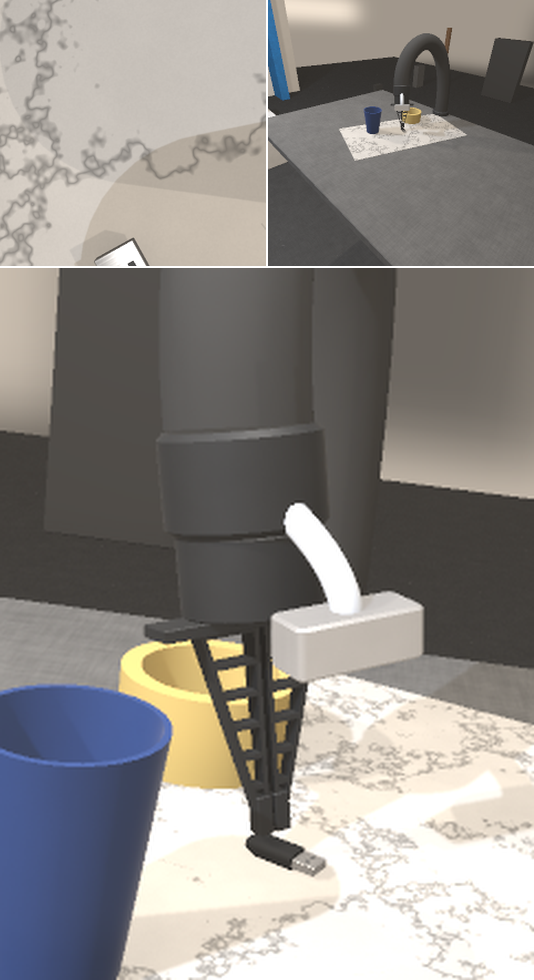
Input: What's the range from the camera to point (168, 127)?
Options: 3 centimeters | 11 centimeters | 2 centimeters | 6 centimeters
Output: 11 centimeters
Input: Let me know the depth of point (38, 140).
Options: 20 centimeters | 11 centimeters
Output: 11 centimeters
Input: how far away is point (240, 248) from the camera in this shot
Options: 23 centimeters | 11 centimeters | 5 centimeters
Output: 11 centimeters
